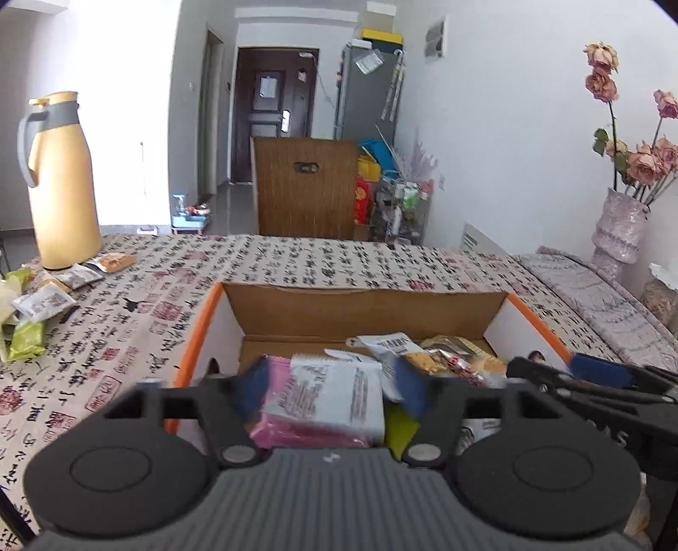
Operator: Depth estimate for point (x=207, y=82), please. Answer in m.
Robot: 2.99 metres.
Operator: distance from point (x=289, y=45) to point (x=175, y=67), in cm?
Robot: 229 centimetres.
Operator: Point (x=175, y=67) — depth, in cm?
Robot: 193 centimetres.
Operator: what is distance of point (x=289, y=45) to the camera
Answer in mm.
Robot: 3492 millimetres.
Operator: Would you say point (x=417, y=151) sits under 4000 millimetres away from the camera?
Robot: Yes.
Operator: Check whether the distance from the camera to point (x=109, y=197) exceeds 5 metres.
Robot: No.
